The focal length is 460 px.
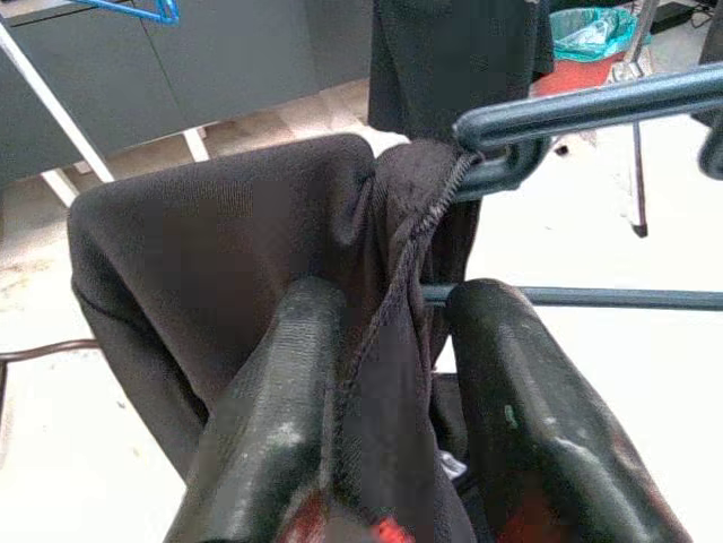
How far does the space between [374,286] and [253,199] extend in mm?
36

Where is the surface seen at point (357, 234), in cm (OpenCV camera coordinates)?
(-0.2, -0.9, 11.1)

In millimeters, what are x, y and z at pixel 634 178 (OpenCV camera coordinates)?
(634, -219, 1093)

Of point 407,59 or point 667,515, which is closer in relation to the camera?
point 667,515

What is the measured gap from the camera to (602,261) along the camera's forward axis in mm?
1077

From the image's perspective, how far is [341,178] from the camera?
0.11 meters

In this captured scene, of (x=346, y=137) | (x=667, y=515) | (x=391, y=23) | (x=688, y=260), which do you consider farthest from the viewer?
(x=688, y=260)

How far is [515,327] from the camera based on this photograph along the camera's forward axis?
0.07m

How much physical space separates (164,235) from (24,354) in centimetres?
105.3

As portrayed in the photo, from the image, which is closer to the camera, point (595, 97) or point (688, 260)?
point (595, 97)

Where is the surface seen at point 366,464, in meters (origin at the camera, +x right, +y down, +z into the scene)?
(0.000, 0.031, 0.073)

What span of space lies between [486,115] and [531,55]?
82.6cm

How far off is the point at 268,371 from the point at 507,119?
0.06 m

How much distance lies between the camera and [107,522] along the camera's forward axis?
0.82 meters

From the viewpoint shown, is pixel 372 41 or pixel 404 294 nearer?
pixel 404 294

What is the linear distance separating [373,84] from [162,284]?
3.243 ft

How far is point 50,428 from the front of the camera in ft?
3.10

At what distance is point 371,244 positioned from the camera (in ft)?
0.37

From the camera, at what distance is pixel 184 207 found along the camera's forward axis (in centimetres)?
10.9

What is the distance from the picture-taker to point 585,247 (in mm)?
1108

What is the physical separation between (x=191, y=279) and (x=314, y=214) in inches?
1.45

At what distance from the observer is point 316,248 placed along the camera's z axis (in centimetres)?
11.3

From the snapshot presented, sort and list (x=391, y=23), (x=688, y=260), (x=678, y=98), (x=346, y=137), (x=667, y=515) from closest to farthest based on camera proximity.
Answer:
1. (x=667, y=515)
2. (x=678, y=98)
3. (x=346, y=137)
4. (x=391, y=23)
5. (x=688, y=260)
